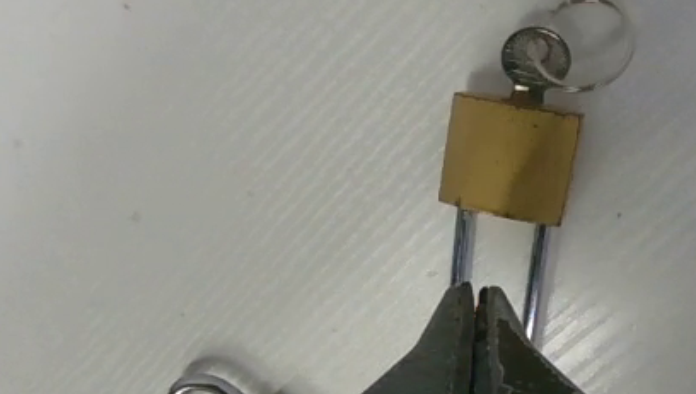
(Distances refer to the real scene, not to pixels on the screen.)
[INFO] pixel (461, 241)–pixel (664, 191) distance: 0.051 metres
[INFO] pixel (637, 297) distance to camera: 0.168 metres
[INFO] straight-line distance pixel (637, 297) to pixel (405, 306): 0.060 metres
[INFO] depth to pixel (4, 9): 0.226 metres
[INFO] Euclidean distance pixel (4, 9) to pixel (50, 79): 0.023 metres
